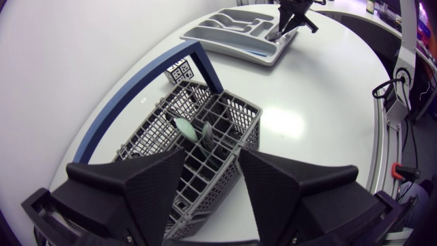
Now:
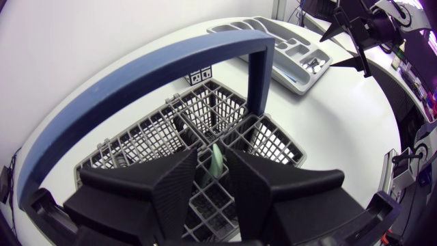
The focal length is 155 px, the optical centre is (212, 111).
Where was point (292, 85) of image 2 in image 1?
[260, 59]
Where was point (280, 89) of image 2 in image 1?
[251, 66]
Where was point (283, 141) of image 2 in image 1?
[242, 104]
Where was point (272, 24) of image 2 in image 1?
[236, 12]
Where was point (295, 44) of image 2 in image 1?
[259, 23]
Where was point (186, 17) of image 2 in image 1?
[160, 31]
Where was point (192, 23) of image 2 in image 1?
[168, 34]
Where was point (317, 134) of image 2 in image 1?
[294, 93]
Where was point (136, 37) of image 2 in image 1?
[123, 62]
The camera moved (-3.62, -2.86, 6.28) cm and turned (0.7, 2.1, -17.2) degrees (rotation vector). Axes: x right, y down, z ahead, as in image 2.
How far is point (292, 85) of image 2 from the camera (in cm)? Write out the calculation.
Same point in image 1: (260, 59)
Lens distortion: too large to triangulate
Estimated depth ≈ 30.7 cm
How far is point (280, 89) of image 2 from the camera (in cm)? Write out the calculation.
Same point in image 1: (251, 66)
Lens distortion: too large to triangulate
Estimated depth ≈ 34.6 cm
